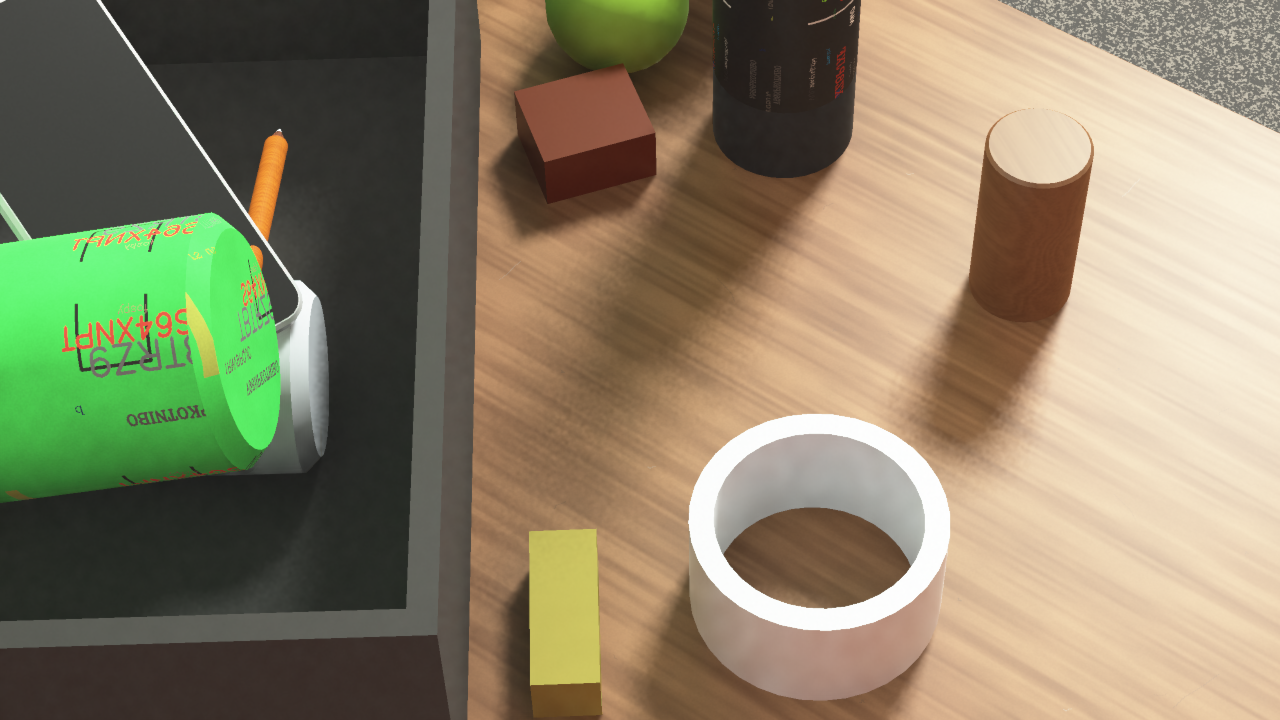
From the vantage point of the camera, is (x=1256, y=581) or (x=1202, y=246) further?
(x=1202, y=246)

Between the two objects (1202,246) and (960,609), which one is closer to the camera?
(960,609)

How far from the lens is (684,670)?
0.96 meters

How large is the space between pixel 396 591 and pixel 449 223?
0.14 m

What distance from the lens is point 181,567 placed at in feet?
3.23

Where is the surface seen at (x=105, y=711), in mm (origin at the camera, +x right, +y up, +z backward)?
(-176, -116, -860)

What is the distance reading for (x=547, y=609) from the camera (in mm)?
946

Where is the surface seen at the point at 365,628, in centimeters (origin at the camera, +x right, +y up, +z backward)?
(-8.7, -8.5, -82.9)

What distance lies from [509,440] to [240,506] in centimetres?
10.7

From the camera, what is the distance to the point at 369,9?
1.12 meters

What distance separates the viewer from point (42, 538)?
0.99 m

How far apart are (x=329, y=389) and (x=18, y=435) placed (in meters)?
0.20

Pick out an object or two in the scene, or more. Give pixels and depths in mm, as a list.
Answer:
- block (564, 623): 942 mm

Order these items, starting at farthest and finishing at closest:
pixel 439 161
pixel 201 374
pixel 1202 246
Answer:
pixel 1202 246
pixel 439 161
pixel 201 374

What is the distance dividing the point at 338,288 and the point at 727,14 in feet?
0.63

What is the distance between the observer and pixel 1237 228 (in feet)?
3.54

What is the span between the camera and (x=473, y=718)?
946mm

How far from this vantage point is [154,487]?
1007 millimetres
